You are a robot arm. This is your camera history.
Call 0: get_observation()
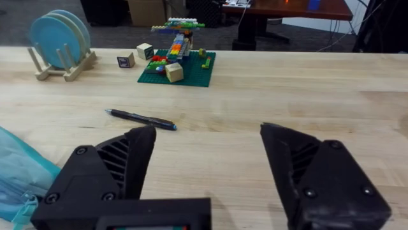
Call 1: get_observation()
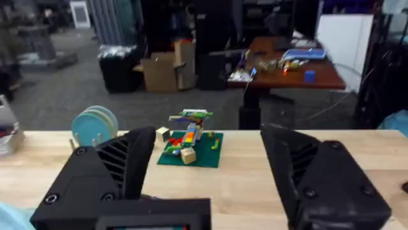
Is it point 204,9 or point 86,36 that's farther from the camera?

That's point 86,36.

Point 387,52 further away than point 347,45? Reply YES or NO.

NO.

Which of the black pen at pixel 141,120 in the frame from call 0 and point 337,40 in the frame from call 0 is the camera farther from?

Point 337,40 in the frame from call 0 is more distant.

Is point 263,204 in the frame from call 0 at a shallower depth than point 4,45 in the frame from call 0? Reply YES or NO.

YES.

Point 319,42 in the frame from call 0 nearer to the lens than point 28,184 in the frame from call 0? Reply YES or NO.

NO.

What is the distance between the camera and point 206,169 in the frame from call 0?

It's about 34 cm away.

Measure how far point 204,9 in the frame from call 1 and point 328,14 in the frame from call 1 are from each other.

The distance is about 156 cm.

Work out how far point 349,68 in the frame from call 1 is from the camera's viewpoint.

Depth: 284 cm.

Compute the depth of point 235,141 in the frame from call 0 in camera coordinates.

38 cm from the camera.

